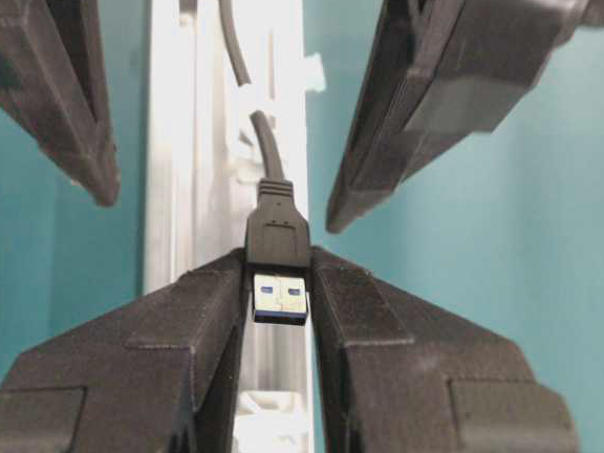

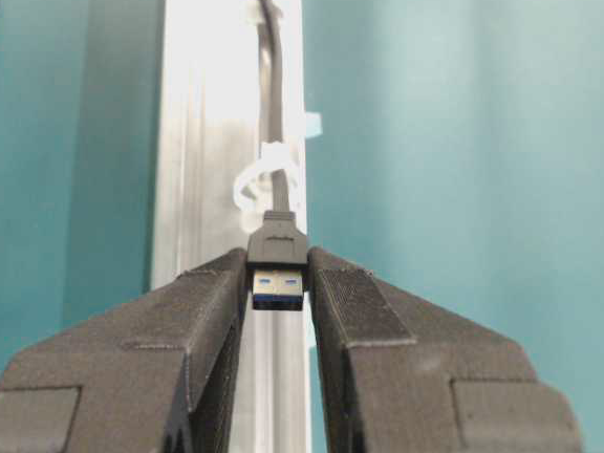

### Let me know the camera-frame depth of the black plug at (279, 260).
roughly 6.3 in

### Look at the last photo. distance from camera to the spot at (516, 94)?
roughly 12.3 in

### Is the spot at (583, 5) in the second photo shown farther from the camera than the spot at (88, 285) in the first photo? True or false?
true

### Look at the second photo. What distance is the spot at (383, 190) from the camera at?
roughly 11.6 in

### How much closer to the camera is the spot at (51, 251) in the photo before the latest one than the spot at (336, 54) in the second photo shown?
1.9 in

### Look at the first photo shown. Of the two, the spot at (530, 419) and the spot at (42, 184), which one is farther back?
the spot at (42, 184)

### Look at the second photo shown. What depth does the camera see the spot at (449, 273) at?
roughly 11.1 in

